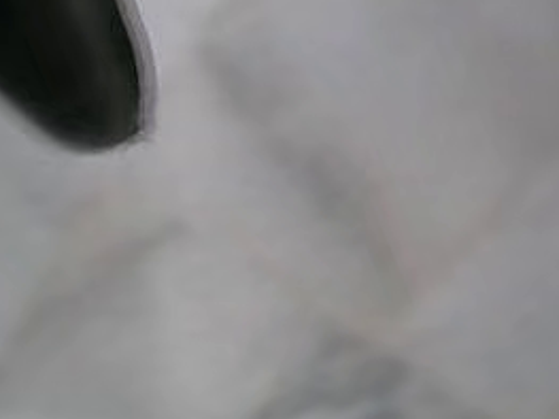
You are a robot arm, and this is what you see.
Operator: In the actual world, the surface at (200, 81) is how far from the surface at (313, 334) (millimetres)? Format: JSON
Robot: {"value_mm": 222}
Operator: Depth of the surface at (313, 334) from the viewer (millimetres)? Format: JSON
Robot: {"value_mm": 693}
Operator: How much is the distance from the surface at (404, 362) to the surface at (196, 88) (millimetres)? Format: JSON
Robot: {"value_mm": 275}
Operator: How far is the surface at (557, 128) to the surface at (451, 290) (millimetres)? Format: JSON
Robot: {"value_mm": 152}
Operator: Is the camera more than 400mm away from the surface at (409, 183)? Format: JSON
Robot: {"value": true}
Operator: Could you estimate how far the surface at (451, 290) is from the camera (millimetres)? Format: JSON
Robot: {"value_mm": 668}
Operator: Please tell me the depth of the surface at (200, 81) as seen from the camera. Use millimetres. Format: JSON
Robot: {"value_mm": 673}
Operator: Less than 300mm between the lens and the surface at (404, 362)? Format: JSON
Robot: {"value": false}
